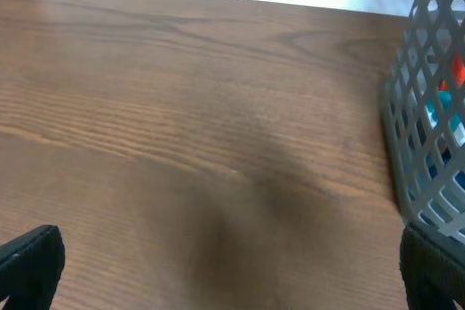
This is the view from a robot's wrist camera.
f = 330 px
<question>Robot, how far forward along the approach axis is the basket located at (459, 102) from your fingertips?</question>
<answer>134 mm</answer>
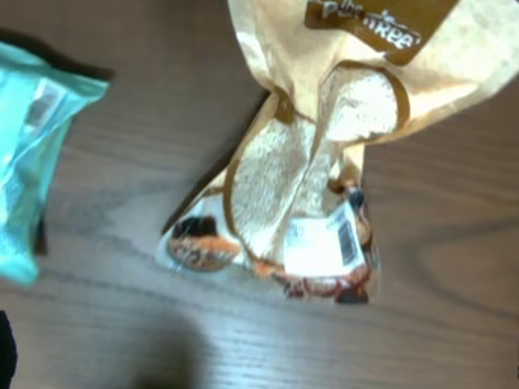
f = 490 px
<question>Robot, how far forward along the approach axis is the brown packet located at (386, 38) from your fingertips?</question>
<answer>196 mm</answer>
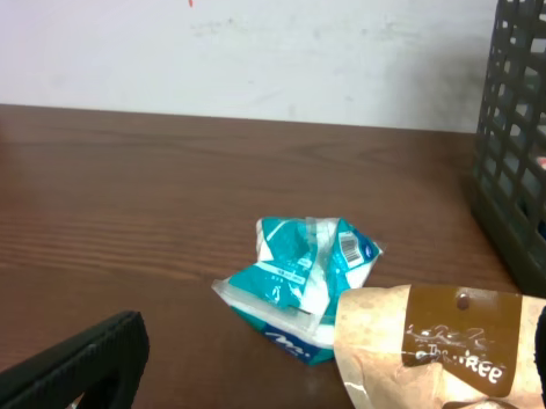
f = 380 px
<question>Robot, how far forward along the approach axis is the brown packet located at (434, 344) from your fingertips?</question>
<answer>95 mm</answer>
